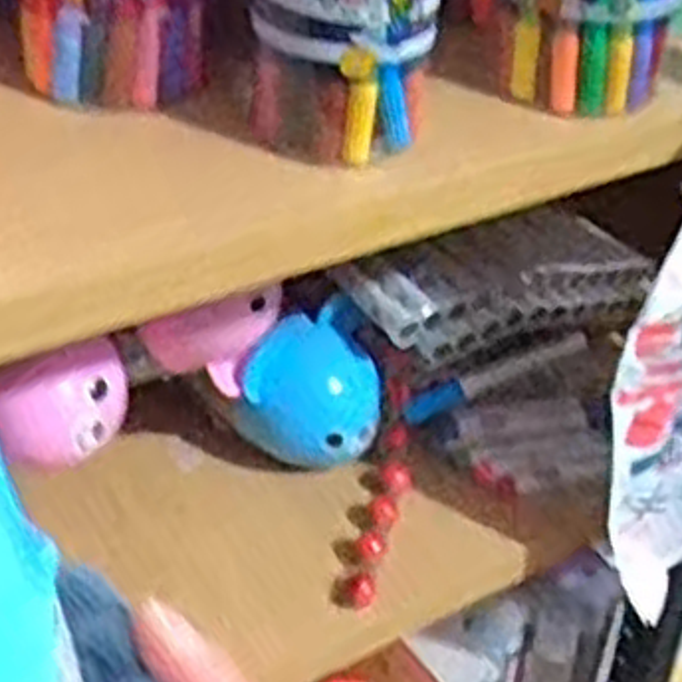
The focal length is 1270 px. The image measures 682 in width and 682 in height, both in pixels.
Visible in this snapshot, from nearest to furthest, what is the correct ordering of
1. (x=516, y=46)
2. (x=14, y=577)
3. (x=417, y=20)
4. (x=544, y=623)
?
(x=14, y=577) < (x=417, y=20) < (x=516, y=46) < (x=544, y=623)

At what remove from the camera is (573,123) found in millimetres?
532

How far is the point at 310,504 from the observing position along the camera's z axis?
0.69 metres

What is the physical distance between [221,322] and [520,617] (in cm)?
29.2

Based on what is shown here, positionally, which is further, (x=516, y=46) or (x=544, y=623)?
(x=544, y=623)

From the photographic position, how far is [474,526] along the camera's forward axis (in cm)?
68.0

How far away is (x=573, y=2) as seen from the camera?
0.51m

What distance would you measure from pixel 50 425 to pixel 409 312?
19.5cm

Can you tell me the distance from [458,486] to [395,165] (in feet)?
0.84

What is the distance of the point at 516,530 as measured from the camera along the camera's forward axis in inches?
27.06

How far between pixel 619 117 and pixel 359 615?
270mm

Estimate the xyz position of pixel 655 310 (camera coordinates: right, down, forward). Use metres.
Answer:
(0.140, -0.014, 0.562)

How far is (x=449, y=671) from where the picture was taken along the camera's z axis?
2.487ft

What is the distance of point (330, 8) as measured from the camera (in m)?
0.45

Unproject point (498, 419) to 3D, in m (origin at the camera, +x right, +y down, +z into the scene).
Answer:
(0.089, 0.044, 0.718)

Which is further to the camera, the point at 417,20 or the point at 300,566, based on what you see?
the point at 300,566

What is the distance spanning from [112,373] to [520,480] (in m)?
0.24

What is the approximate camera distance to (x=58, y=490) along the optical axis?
2.238 feet

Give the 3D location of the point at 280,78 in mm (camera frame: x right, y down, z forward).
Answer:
(-23, -101, 488)

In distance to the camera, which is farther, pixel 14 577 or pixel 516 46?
pixel 516 46

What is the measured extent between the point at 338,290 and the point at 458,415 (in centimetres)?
10.1

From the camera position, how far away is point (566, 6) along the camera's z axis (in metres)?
0.51

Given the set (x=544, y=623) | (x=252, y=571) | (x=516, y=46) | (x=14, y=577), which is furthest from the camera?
(x=544, y=623)
